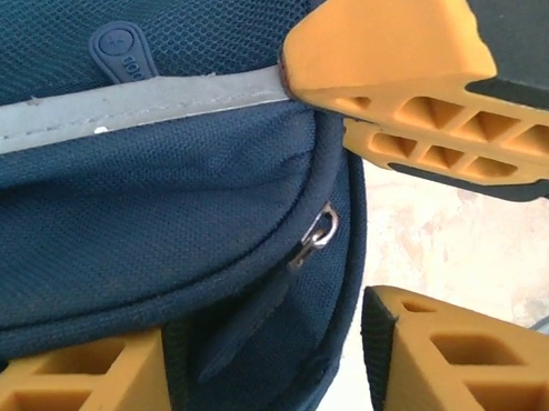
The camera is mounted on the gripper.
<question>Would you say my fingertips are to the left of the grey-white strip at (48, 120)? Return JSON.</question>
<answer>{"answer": false}</answer>
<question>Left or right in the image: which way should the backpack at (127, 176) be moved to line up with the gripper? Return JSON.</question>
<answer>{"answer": "right"}</answer>
